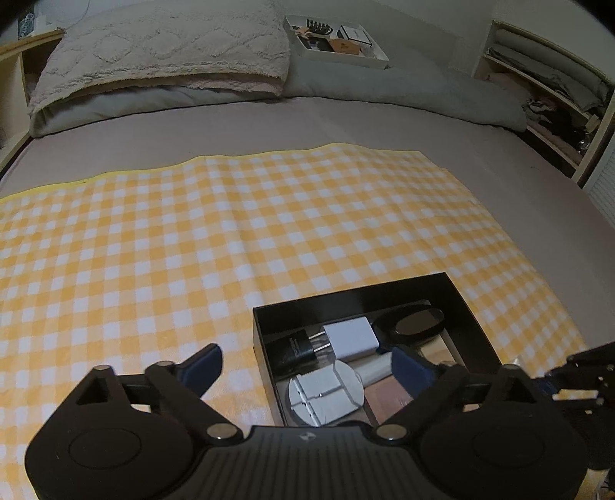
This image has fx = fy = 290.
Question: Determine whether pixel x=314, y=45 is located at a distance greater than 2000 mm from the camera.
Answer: No

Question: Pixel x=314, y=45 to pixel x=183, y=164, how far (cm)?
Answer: Approx. 66.4 cm

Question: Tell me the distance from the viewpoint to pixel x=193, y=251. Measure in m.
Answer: Approx. 0.315 m

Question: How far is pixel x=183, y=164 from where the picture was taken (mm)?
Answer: Approx. 415 mm

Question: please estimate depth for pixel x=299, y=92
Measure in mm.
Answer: Approx. 717 mm

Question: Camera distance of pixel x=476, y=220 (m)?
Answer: Approx. 0.469 m

